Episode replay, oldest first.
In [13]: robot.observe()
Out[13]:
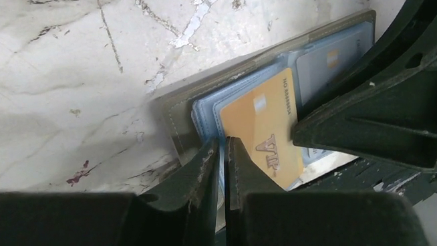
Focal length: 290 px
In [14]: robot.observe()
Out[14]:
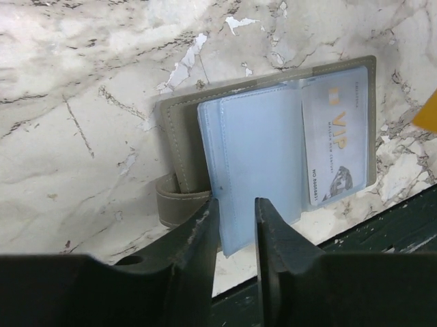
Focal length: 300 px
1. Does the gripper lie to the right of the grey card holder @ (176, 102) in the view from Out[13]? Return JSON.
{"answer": true}
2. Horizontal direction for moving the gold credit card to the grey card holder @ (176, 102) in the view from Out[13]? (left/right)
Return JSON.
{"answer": "left"}
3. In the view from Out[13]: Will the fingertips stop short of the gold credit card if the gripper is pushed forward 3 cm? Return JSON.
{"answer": false}
